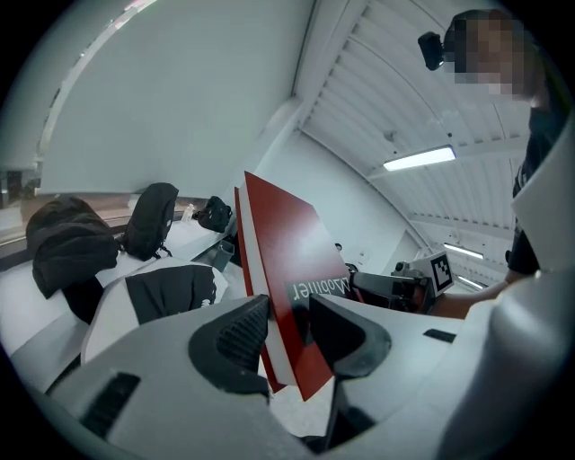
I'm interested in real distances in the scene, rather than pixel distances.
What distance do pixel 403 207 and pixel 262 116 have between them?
3.999 m

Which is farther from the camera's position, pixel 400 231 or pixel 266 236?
pixel 400 231

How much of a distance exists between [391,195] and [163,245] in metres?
4.259

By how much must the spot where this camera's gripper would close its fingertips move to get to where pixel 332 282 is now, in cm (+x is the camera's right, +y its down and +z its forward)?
(4.3, 1.0, 3.5)

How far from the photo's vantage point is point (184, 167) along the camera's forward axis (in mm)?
728

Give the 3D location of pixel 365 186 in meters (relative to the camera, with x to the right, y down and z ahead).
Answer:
(1.874, -1.007, 2.953)

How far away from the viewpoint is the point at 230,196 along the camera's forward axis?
171.1 cm

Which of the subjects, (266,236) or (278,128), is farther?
(278,128)

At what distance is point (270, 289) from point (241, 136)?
5.092ft

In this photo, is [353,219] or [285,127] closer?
[285,127]

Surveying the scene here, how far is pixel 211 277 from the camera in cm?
67.1

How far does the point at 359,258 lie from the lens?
10.327ft

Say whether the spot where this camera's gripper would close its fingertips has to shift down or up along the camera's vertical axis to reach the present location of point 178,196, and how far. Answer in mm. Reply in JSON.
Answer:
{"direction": "up", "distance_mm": 285}

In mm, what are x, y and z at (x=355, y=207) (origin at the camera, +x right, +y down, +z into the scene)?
(1597, -471, 2999)

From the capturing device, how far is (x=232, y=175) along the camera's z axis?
63.96 inches

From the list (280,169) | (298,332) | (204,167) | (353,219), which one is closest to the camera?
(298,332)

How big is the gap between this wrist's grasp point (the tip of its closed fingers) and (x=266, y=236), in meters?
0.057

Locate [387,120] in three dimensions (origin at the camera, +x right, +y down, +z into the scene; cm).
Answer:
(143.9, -154.8, 138.0)

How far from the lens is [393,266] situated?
3.484m

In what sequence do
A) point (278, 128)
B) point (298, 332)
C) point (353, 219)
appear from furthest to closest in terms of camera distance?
point (353, 219), point (278, 128), point (298, 332)

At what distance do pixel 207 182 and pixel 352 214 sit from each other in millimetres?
2963

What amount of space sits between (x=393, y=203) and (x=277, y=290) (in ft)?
13.394

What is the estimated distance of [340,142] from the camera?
8.237ft

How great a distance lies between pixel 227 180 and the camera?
1.568 m

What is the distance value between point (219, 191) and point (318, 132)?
95.06 inches

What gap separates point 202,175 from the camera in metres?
0.995

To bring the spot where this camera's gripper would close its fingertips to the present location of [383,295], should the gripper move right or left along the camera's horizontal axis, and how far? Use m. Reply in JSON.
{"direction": "right", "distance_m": 0.133}
